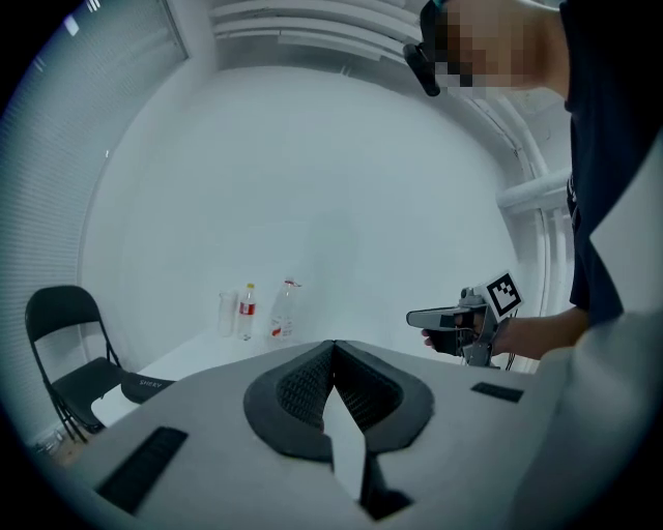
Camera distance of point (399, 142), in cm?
81.9

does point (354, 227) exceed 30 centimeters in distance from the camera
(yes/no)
yes

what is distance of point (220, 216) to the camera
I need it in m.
0.622

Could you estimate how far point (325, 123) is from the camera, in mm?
739

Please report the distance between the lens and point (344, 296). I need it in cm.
70.4

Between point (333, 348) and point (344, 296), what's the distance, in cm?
61.4

